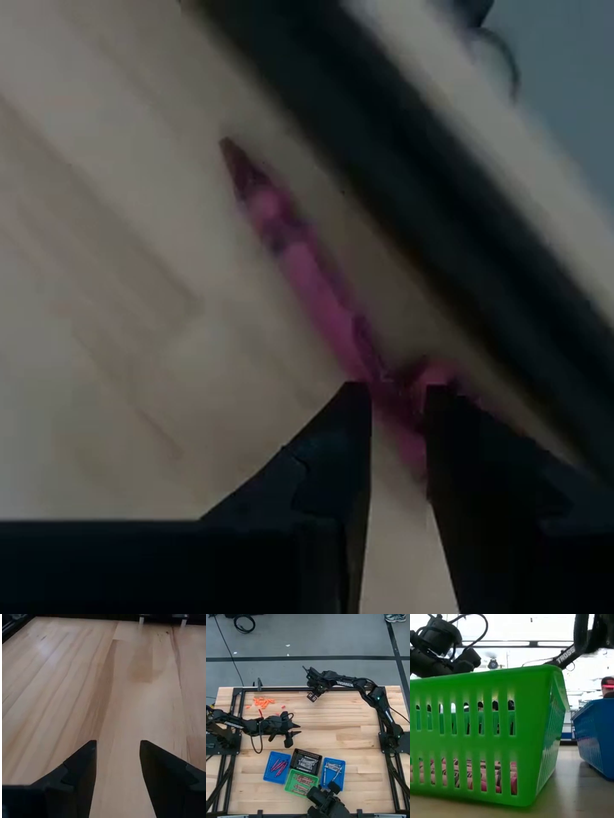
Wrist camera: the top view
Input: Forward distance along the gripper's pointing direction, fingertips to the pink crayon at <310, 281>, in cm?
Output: Roughly 1.8cm.
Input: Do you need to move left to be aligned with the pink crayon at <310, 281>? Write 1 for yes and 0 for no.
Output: 1
